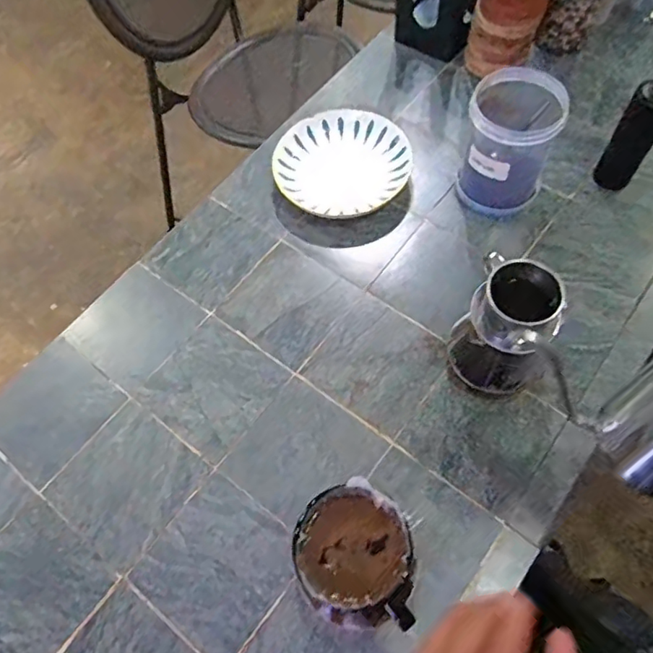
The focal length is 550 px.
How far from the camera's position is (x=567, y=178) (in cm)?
83.2

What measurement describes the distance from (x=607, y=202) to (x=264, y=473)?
24.58 inches

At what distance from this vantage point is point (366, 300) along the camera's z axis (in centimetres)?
75.2

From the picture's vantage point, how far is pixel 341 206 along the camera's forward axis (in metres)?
0.812

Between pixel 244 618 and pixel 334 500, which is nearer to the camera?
pixel 334 500

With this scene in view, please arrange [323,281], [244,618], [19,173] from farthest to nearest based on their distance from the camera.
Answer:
[19,173] > [323,281] > [244,618]

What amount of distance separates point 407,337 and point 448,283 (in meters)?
0.109

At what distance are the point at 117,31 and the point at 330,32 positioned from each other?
62.4 centimetres

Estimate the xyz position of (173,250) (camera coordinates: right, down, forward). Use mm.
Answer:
(-229, -114, 823)

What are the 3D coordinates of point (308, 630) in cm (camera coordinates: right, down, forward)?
(-1.8, 31.6, 57.4)

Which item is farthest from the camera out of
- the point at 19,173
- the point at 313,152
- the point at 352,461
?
the point at 19,173

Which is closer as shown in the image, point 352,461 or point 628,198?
point 352,461

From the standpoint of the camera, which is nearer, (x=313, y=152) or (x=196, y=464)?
(x=196, y=464)

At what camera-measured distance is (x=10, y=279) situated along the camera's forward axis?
6.795 ft

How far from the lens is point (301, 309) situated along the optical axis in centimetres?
75.4

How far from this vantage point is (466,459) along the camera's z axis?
0.646m

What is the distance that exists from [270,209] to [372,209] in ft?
0.508

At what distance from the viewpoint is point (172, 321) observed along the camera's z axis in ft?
2.497

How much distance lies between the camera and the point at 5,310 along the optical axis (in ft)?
6.701

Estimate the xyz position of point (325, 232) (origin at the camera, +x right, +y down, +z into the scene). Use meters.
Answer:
(-0.002, -0.138, 0.806)

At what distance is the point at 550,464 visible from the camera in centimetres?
63.9

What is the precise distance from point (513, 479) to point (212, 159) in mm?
1919

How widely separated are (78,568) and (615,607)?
57.3 centimetres
